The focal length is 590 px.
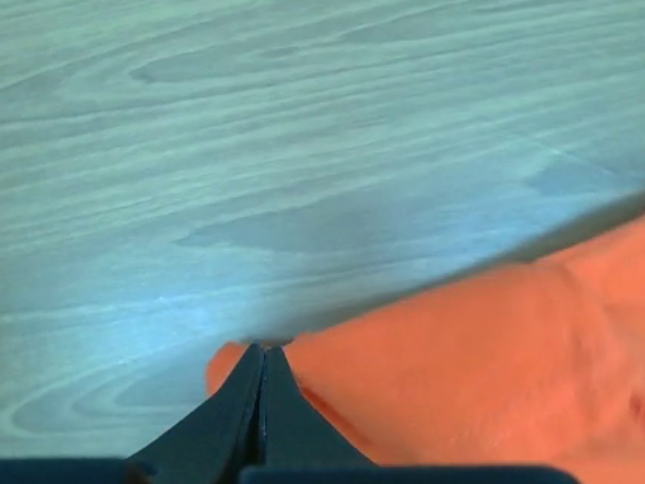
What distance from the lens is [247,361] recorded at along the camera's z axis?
13.1cm

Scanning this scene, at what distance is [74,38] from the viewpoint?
32.2cm

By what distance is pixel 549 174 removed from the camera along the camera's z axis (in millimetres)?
327

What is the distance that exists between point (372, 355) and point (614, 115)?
18.6 cm

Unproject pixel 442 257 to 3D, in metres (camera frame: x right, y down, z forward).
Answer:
(0.064, 0.008, 0.319)

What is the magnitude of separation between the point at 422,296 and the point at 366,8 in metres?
0.159

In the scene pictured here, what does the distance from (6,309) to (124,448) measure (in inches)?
3.85

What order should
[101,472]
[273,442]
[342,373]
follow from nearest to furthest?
[101,472]
[273,442]
[342,373]

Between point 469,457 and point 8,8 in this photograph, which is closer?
point 469,457

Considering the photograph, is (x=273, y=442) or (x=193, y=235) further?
(x=193, y=235)

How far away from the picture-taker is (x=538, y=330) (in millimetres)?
298

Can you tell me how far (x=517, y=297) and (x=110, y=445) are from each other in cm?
22.5

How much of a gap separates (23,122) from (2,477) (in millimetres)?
329

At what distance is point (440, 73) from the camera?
330mm

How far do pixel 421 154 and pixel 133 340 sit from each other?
183mm

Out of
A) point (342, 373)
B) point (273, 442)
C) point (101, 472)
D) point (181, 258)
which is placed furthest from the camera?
point (181, 258)

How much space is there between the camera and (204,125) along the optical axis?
12.62 inches

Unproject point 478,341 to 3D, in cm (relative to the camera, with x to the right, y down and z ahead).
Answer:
(7.8, 5.0, 29.6)

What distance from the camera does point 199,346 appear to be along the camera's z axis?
1.010ft

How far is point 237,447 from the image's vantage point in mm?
83

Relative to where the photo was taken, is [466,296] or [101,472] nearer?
[101,472]

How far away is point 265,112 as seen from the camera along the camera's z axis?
32.3 centimetres

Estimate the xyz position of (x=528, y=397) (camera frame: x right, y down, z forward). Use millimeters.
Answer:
(104, 78, 297)
